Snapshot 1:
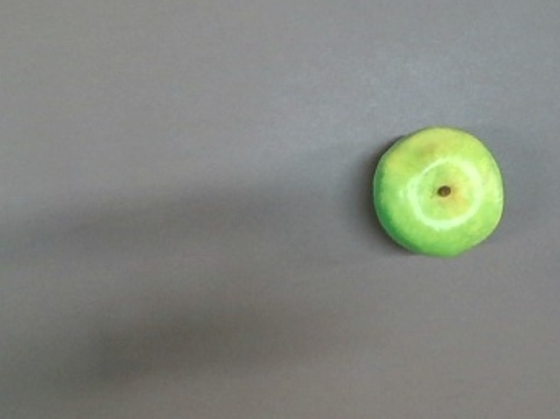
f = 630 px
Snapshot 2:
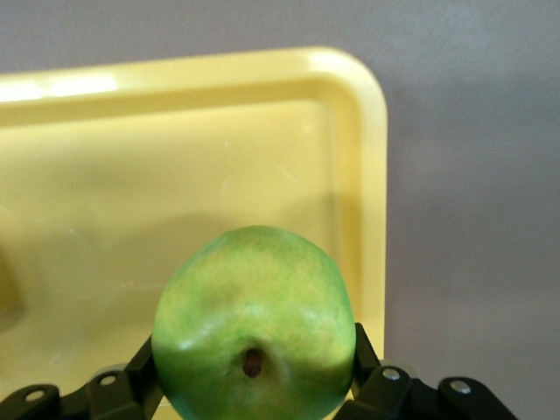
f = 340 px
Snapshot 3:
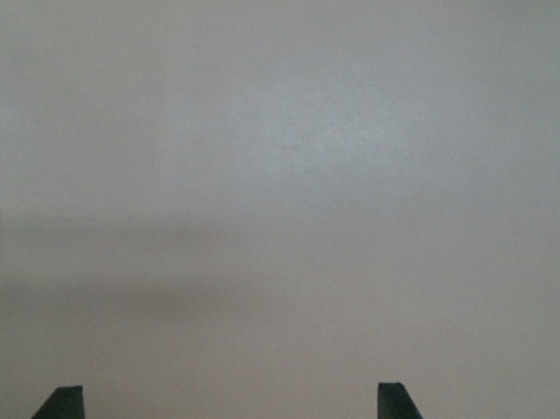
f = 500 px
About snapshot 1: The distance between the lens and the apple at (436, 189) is 37.4 centimeters.
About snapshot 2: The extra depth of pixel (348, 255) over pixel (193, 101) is 2.8 centimeters.
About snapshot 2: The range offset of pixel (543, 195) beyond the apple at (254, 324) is 10.6 centimeters.
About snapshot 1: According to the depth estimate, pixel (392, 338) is 44.2 centimeters from the camera.
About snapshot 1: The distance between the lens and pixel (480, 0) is 42.5 centimeters.
